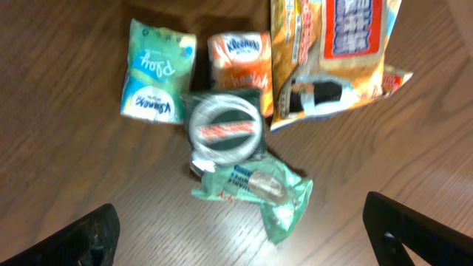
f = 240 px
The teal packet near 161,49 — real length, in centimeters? Best guess, 7.3 cm.
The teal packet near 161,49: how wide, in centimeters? It's about 4.8 cm across.
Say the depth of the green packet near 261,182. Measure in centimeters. Close to 22.1 cm.
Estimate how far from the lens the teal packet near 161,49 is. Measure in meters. It's roughly 0.185 m from the lens.
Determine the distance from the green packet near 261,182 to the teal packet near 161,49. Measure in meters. Roughly 0.142 m in a straight line.
